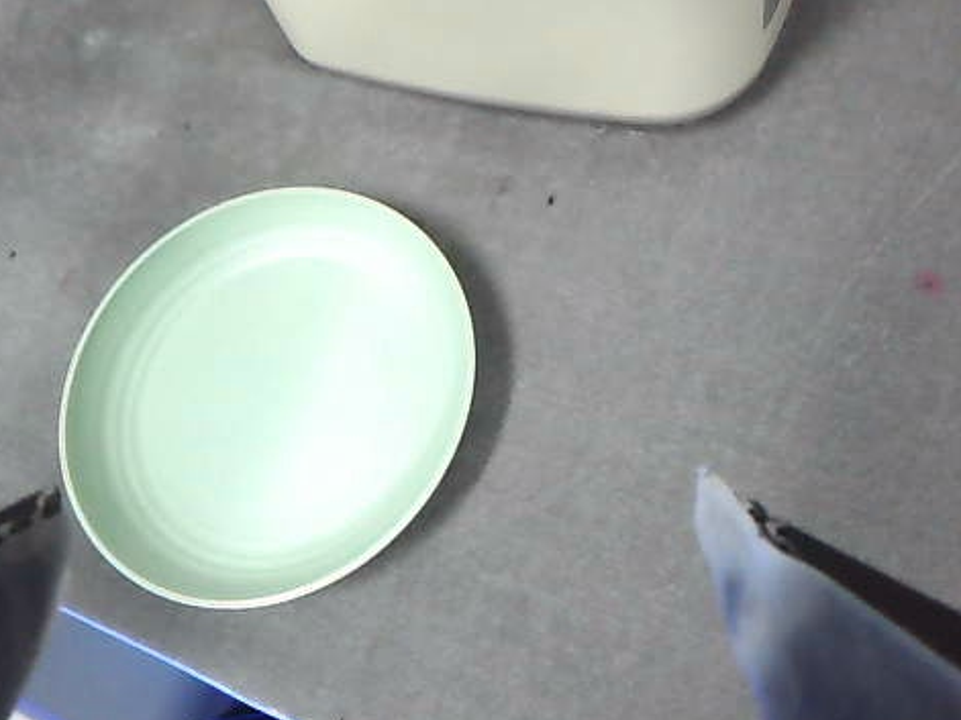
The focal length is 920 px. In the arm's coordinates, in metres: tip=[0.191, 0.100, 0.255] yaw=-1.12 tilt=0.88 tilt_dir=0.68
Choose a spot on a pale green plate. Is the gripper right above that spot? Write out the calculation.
Pale green plate: pixel (266, 400)
Spot straight below the gripper: (559, 701)
Offset right in the picture ≈ -0.123 m
Offset up in the picture ≈ 0.131 m
Picture right, in the arm's axes = (cos(yaw), sin(yaw)) = (cos(-1.12), sin(-1.12)) = (0.436, -0.900)
Picture up, in the arm's axes = (-sin(yaw), cos(yaw)) = (0.900, 0.436)
Move = offset right × picture right + offset up × picture up = -0.123 × (0.436, -0.900) + 0.131 × (0.900, 0.436) = (0.064, 0.168) m
Target = tip + move = (0.191, 0.100) + (0.064, 0.168) = (0.255, 0.268) m
Distance to move = √(0.064² + 0.168²) = 0.180 m
Lined up (within 0.02 m)? 0.180 ≥ 0.02, so no
